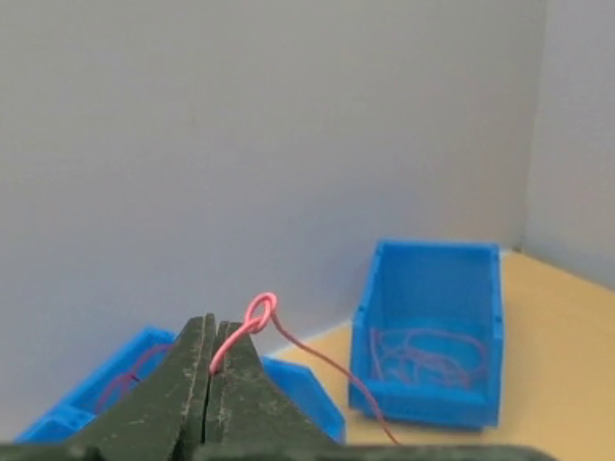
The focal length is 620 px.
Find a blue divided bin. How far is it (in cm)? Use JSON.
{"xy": [426, 329], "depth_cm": 81.6}
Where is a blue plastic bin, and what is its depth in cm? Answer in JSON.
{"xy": [137, 358], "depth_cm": 67.2}
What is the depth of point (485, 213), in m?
0.938
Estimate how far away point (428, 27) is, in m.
0.753
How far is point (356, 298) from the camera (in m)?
0.869
